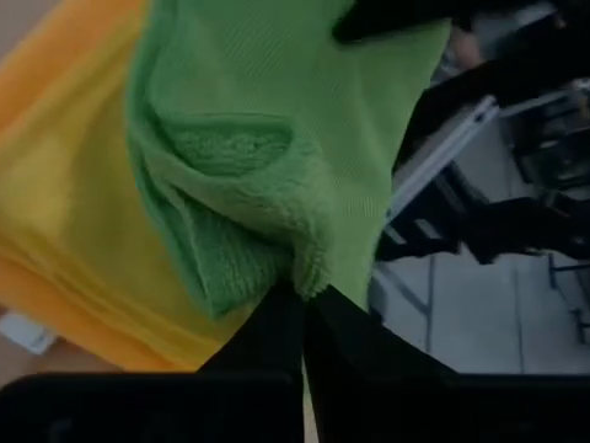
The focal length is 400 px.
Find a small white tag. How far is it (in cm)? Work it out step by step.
Pixel: (30, 334)
Endpoints: (0, 318), (50, 346)
Size in the image = √((50 - 0)² + (346 - 318)²) = 57 px
Actual size ≈ 2.0 cm
Depth = focal length · actual size / size in the image = 400 · 2.0 / 57 = 14.0 cm
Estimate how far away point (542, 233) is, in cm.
47.0
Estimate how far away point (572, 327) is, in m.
3.792
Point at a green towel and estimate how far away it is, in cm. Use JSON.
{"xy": [231, 78], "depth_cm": 13.0}
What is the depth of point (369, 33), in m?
0.163
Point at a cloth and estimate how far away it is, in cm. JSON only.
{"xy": [51, 191], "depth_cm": 12.9}
